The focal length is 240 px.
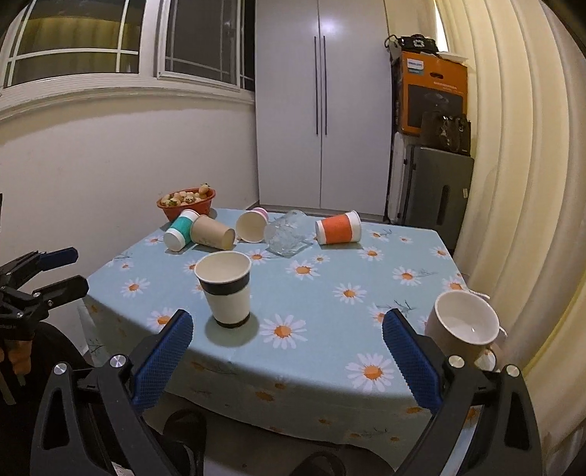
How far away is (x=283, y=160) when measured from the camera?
5.684 feet

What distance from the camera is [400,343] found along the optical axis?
86 millimetres

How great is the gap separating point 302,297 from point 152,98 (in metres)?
0.984

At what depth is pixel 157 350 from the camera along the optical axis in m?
0.071

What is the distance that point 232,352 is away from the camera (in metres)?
0.271

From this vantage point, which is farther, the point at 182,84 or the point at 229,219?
the point at 182,84

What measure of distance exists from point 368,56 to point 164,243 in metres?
1.677

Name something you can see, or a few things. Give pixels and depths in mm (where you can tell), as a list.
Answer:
- pink-rimmed cup (251, 224): 530 mm
- teal cup (179, 231): 490 mm
- clear glass (287, 233)
- dark band (227, 287)
- brown cup (213, 231): 490 mm
- orange cup (338, 227): 501 mm

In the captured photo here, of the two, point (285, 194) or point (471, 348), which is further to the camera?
point (285, 194)

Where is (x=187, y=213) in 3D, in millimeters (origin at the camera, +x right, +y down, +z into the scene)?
(-254, -61, 534)

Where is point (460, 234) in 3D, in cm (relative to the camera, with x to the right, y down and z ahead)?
(93.5, -3.2, 108.3)

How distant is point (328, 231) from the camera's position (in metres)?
0.503

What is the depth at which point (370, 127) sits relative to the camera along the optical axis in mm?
1463

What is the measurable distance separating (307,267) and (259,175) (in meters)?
1.517

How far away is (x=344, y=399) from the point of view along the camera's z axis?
8.80 inches

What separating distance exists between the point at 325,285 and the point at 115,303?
0.386 m

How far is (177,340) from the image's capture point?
87 millimetres

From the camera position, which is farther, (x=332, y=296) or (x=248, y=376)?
(x=332, y=296)
